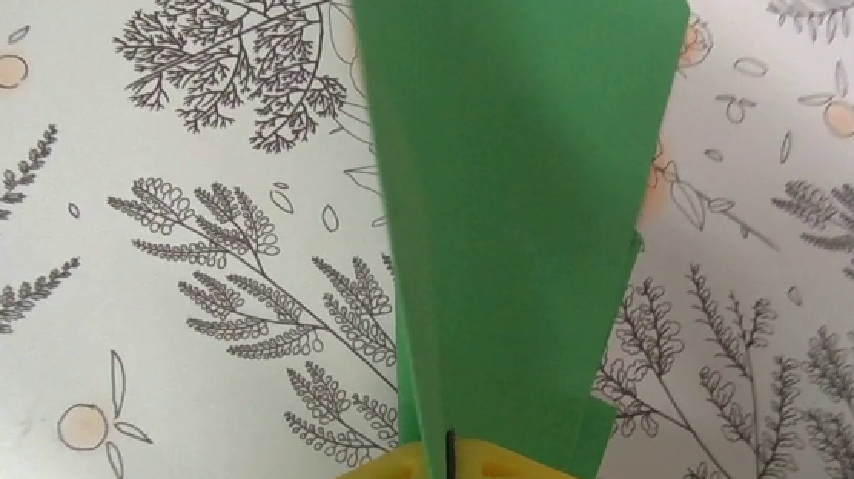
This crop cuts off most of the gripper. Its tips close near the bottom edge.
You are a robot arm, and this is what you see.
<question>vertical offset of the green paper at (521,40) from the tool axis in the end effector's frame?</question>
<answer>56 millimeters up</answer>
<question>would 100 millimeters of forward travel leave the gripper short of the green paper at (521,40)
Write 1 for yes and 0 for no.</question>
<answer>0</answer>
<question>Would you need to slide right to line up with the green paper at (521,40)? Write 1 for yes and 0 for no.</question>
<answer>1</answer>
